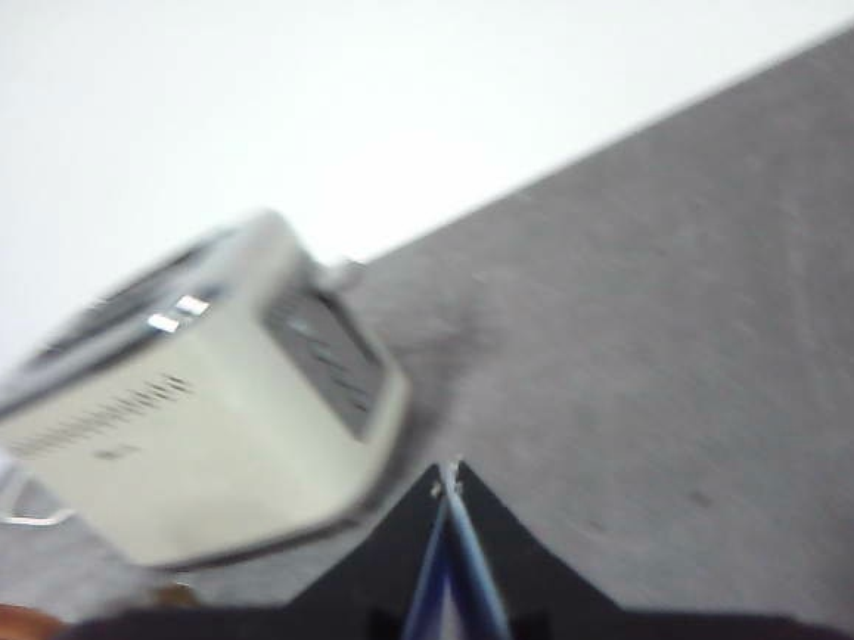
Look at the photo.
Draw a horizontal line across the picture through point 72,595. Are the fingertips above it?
yes
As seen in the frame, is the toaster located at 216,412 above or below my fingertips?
above
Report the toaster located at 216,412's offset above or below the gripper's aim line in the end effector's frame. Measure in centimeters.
10 cm down
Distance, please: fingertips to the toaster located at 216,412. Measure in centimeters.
29 cm
